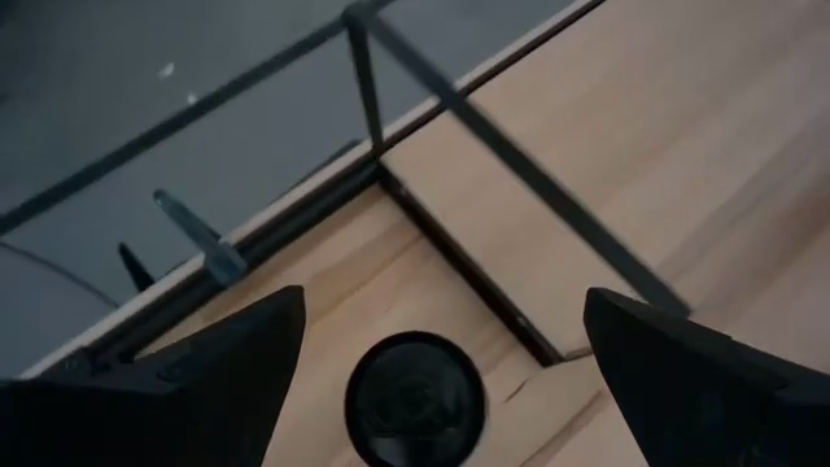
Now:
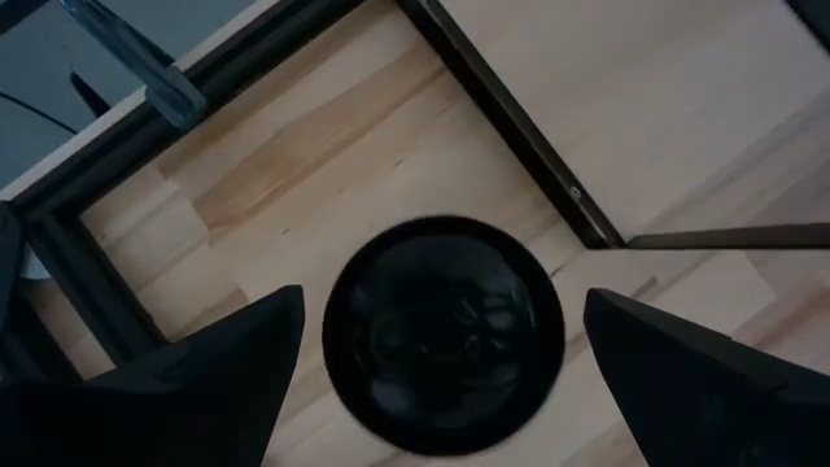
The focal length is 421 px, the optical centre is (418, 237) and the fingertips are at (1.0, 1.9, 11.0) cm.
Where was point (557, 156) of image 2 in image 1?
[505, 295]
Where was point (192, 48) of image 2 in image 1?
[234, 228]
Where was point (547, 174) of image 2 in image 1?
[504, 308]
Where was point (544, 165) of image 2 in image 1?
[500, 302]
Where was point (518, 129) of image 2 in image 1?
[477, 276]
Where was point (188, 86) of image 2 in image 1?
[235, 254]
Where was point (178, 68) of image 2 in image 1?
[228, 242]
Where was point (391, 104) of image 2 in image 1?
[382, 263]
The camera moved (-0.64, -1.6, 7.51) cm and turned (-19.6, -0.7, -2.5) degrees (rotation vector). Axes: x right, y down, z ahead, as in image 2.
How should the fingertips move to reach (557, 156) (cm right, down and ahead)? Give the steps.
In image 1: (505, 295)
Lens distortion: small
Without the rotation = (505, 295) rotated by (19.6, 0.7, 2.5) degrees = (512, 153)
Parallax in x = 512 − 557 = -45 px
Pixels from centre = 512 − 418 = 94 px
Depth = (focal length × move right − pixels from centre × move ahead) / parallax = (421 × (-0.64) − 94 × 7.51) / (-45) = (-269.44 − 705.94) / (-45) = -975.38 / (-45) = 21.7 cm
Right of the camera = (x − centre x) × depth / focal length = (557 − 418) × 21.7 / 421 = 7.2 cm
Down from the camera = (y − centre y) × depth / focal length = (156 − 237) × 21.7 / 421 = -4.2 cm
Offset = (right, down, depth) − fingertips = (7.2, -4.2, 21.7) − (1.0, 1.9, 11.0) = (6.2, -6.1, 10.7) cm
Would the fingertips close on that exact spot? no
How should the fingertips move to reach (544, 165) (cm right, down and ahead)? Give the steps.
In image 1: (500, 302)
Lens distortion: small
Without the rotation = (500, 302) rotated by (19.6, 0.7, 2.5) degrees = (506, 160)
Parallax in x = 506 − 544 = -38 px
Pixels from centre = 506 − 418 = 88 px
Depth = (focal length × move right − pixels from centre × move ahead) / parallax = (421 × (-0.64) − 88 × 7.51) / (-38) = (-269.44 − 660.88) / (-38) = -930.32 / (-38) = 24.5 cm
Right of the camera = (x − centre x) × depth / focal length = (544 − 418) × 24.5 / 421 = 7.3 cm
Down from the camera = (y − centre y) × depth / focal length = (165 − 237) × 24.5 / 421 = -4.2 cm
Offset = (right, down, depth) − fingertips = (7.3, -4.2, 24.5) − (1.0, 1.9, 11.0) = (6.3, -6.1, 13.5) cm
Would the fingertips close on that exact spot? no
